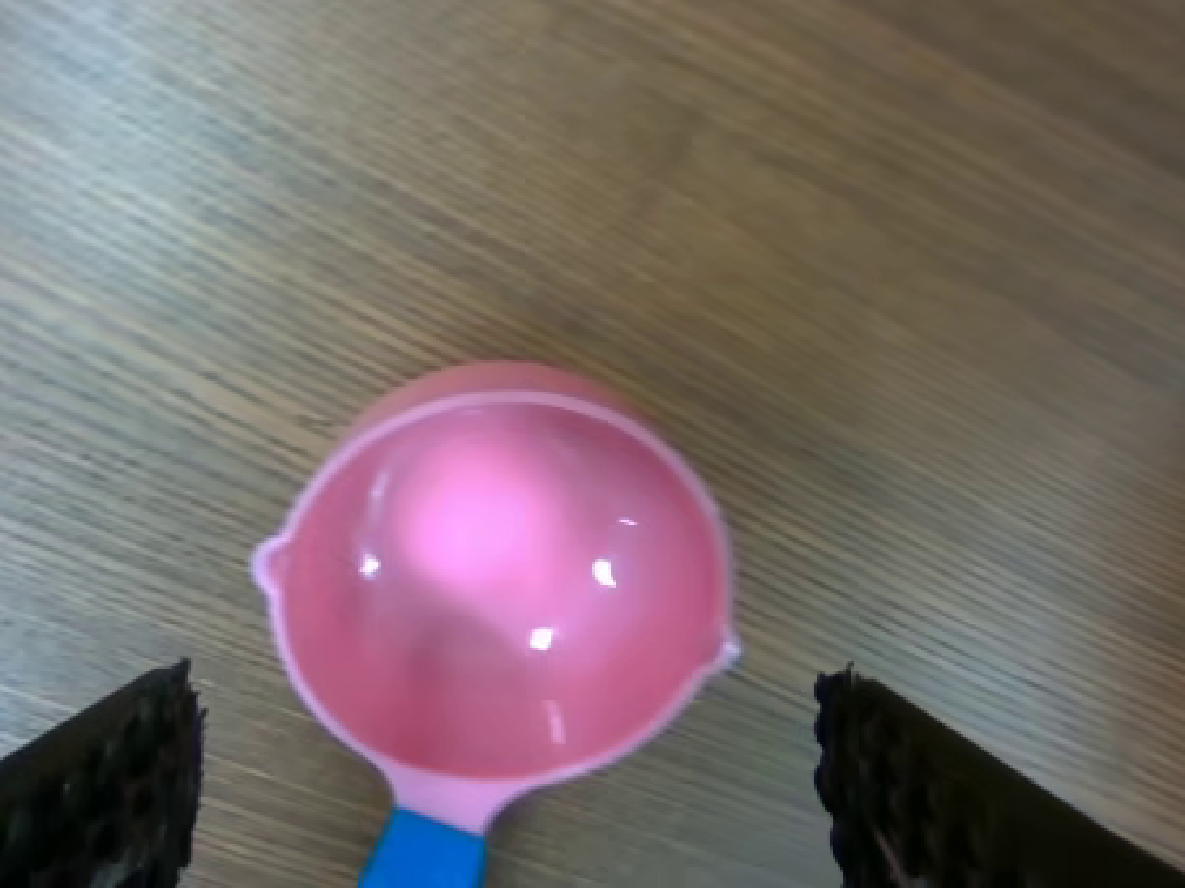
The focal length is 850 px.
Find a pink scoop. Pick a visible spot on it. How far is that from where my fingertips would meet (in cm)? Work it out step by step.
Where the fingertips would meet: pixel (518, 720), depth ≈ 9.5 cm
Pink scoop: pixel (502, 599), depth ≈ 17.0 cm
Ahead = object depth - fingertip depth = 17.0 - 9.5 = 7.5 cm
Right of the fingertips ≈ -0.4 cm
Down from the fingertips ≈ 0.2 cm
Straight-line distance = √(ahead² + right² + down²) = √(7.5² + (-0.4)² + 0.2²) = 7.5 cm
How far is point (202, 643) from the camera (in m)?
0.17
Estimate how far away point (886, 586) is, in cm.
18.6
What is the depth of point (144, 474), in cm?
16.4
